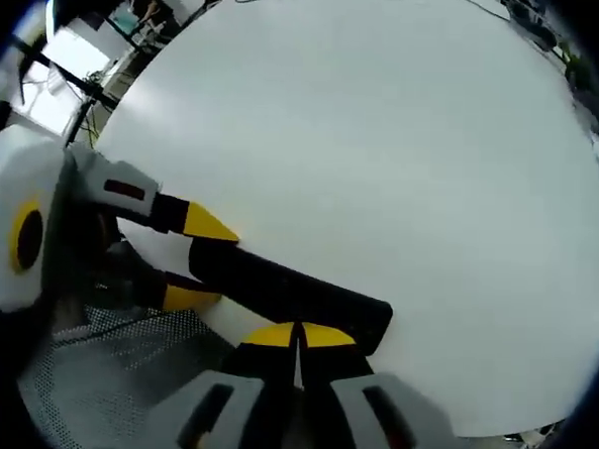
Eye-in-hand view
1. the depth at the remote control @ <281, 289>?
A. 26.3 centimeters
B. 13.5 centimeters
B.
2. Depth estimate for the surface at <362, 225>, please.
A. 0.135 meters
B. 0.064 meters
A.
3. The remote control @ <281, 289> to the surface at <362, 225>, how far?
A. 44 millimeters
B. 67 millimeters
B.
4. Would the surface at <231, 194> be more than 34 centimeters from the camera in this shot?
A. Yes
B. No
B.
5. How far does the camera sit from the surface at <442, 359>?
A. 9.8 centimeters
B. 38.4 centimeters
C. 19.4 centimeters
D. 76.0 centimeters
A.
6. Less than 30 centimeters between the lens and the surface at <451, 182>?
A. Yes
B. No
A.
